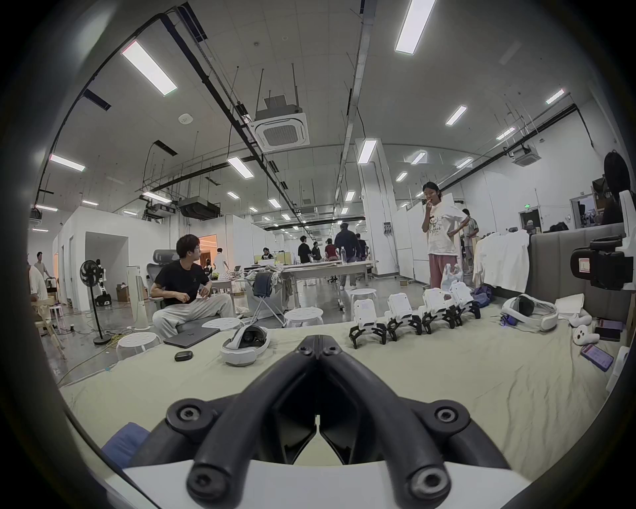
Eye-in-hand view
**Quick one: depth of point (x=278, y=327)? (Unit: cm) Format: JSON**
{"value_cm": 232.2}

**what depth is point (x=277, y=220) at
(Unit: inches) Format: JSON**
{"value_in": 340.2}

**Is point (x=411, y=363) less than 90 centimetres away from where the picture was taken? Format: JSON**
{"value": true}

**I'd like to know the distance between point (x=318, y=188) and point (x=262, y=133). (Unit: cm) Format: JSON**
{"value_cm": 562.2}

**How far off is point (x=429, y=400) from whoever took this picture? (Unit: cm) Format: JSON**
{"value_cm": 30.9}

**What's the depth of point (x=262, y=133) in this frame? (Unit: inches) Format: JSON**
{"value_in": 115.0}

